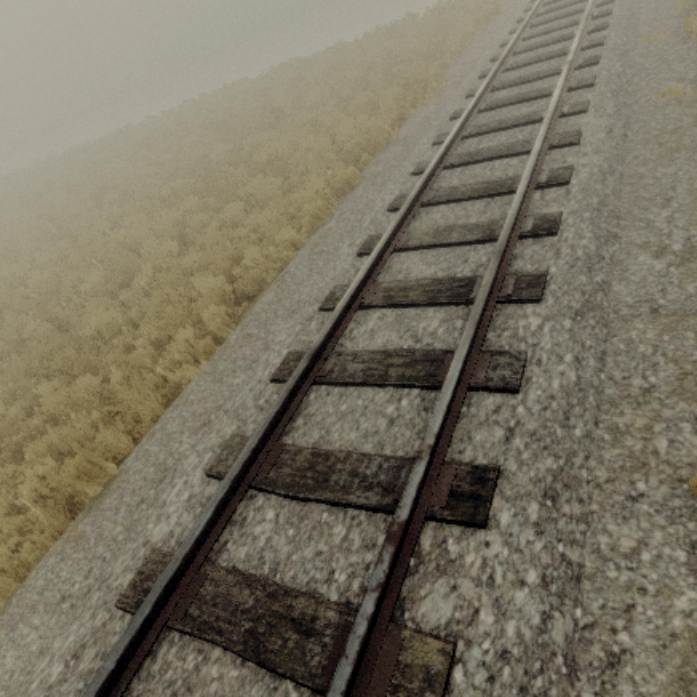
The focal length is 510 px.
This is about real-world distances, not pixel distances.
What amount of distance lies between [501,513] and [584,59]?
9993 mm

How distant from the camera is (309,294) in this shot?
681 cm

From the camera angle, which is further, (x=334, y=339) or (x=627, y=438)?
(x=334, y=339)

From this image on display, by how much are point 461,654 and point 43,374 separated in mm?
8293

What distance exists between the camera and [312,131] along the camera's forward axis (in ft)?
50.1

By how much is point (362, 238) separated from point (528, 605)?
545 cm

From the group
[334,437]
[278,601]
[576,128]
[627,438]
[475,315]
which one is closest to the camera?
[278,601]

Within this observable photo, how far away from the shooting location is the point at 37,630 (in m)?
4.02

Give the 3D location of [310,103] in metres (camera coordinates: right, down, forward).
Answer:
(-1.37, -8.72, 18.41)

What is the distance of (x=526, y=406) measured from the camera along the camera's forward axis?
4.00m

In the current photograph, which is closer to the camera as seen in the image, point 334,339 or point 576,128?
point 334,339

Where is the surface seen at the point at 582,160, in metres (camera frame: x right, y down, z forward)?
(3.07, -2.47, 6.94)

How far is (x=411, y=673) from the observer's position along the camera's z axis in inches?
108

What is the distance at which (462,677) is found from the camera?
2706 mm

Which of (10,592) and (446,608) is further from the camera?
(10,592)

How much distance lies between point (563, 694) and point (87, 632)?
10.7ft

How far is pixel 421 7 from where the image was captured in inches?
1362

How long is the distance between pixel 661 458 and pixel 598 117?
6.27 m

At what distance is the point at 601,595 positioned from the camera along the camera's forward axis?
295cm

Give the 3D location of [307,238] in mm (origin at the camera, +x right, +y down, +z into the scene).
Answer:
(-702, -1840, 8663)

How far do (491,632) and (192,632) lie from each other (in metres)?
1.94

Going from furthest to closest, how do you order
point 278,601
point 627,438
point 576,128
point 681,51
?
point 681,51, point 576,128, point 627,438, point 278,601

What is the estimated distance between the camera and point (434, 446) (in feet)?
12.2
